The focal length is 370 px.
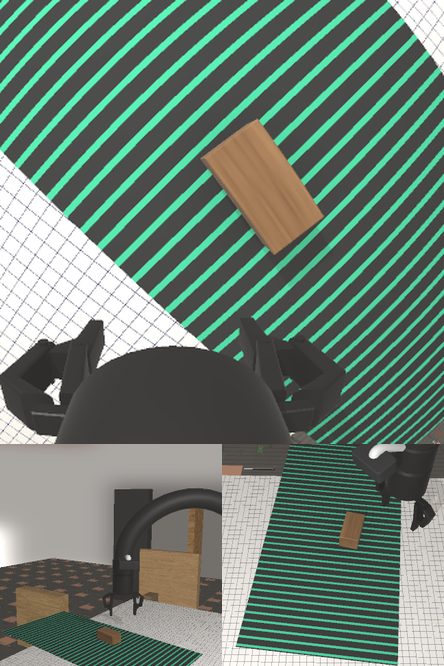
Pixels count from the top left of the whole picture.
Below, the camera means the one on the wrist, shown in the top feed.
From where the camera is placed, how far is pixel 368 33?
207mm

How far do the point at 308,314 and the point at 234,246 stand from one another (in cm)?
6.9

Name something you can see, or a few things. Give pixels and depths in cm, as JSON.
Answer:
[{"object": "block", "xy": [262, 185], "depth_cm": 18.6}]

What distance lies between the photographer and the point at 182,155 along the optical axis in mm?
205

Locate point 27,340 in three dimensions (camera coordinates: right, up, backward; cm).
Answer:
(-12.8, -7.8, -21.1)

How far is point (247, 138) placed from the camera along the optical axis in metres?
0.181

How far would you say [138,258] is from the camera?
21.1 cm

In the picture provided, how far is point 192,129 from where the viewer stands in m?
0.204

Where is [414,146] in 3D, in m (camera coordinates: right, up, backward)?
(0.130, 0.052, -0.223)

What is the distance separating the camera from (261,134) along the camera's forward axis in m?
0.182

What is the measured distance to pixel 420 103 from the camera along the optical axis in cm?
21.9

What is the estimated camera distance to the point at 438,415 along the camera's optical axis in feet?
0.891

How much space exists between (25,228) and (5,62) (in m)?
0.104
